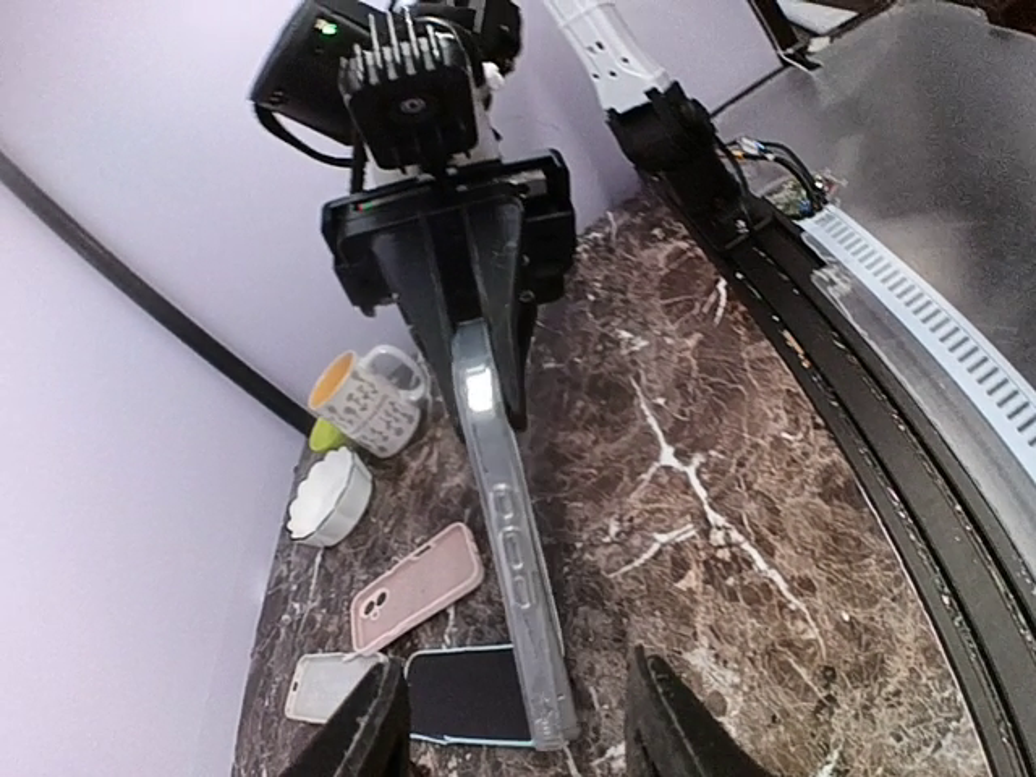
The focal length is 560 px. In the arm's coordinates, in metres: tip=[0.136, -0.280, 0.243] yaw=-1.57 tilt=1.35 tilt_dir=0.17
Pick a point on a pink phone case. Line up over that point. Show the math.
Pink phone case: pixel (441, 573)
Where the gripper would land: (798, 771)
Error right in the image ≈ -0.256 m
Error up in the image ≈ 0.227 m
Image right, in the arm's axes = (cos(yaw), sin(yaw)) = (cos(-1.57), sin(-1.57)) = (0.001, -1.000)
Image up, in the arm's axes = (-sin(yaw), cos(yaw)) = (1.000, 0.001)
Move = error right · image right + error up · image up = -0.256 · (0.001, -1.000) + 0.227 · (1.000, 0.001) = (0.227, 0.256) m
Target = tip + move = (0.136, -0.280) + (0.227, 0.256) = (0.363, -0.024) m
Length of the move = √(0.227² + 0.256²) = 0.342 m
Lined up to begin with (within 0.02 m)? 0.342 ≥ 0.02, so no
